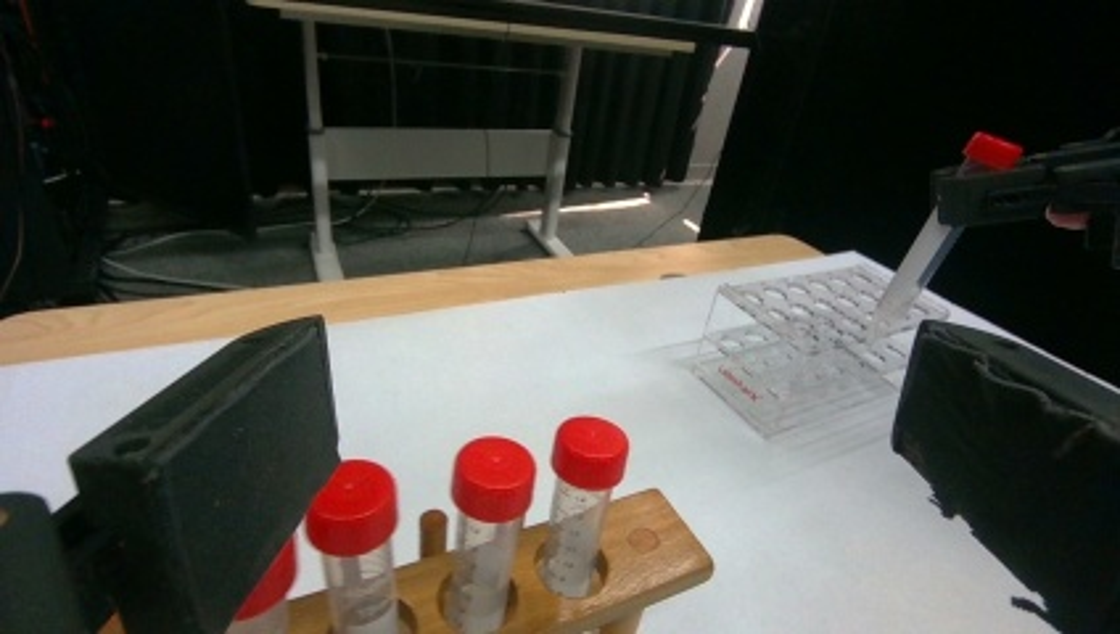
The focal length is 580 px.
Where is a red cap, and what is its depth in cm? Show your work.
Pixel: (352, 516)
Endpoints: (351, 460), (351, 556)
Size in the image = 556 - 460 = 96 px
True size ≈ 2.2 cm
Distance = focal length × true size / size in the image = 580 × 2.2 / 96 = 13.3 cm
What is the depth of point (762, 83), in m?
1.439
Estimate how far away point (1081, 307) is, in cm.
86.4
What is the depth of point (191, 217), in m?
1.599
